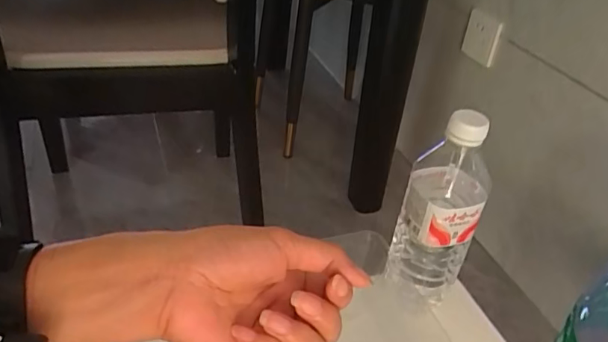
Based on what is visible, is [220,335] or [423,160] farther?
[423,160]

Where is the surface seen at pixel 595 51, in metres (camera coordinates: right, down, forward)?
(0.452, -0.185, 0.792)

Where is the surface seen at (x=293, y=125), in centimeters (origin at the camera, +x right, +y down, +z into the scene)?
(-2.6, -11.0, 122.3)

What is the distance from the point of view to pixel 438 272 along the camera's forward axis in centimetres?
49.9

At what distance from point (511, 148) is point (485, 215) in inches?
6.30

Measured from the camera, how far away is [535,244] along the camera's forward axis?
96.0cm

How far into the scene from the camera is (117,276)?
0.852 ft

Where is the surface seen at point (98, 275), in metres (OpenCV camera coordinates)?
(-0.104, 0.053, 0.259)

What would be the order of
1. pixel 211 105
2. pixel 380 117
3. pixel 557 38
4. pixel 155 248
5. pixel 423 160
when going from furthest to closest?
pixel 380 117
pixel 557 38
pixel 211 105
pixel 423 160
pixel 155 248

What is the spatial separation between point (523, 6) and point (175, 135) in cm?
84.0

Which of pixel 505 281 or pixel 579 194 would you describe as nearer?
pixel 579 194

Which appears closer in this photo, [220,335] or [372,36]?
[220,335]

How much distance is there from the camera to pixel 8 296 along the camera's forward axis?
24.5 cm

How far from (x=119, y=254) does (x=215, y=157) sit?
100.9 cm

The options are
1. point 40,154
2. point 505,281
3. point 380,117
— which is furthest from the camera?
point 380,117

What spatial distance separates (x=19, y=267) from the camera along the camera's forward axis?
9.96 inches

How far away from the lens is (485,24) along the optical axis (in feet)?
3.446

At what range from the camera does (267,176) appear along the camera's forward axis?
1.284 m

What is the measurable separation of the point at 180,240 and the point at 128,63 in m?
0.486

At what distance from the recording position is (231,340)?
282mm

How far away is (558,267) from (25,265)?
0.907 metres

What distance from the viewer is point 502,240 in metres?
1.020

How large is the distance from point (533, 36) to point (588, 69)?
0.459ft
